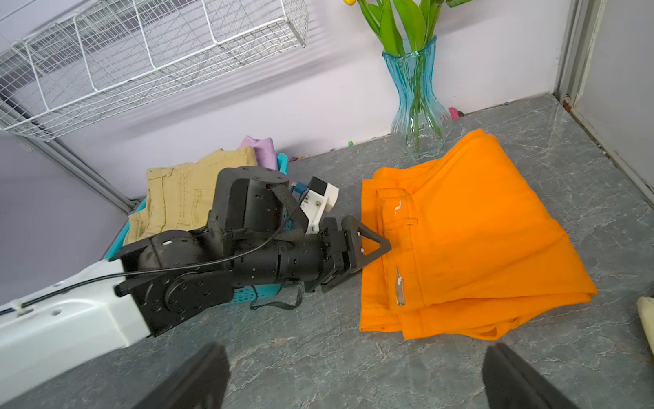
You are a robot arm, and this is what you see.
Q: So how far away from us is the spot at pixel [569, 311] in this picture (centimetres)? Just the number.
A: 30.0
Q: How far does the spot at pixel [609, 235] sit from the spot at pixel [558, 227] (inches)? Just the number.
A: 3.4
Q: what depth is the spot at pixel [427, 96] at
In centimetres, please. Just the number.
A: 47.4
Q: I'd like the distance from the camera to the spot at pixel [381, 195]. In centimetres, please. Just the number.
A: 46.5
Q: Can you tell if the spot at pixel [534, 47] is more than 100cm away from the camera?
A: No
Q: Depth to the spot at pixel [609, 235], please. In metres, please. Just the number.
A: 0.333
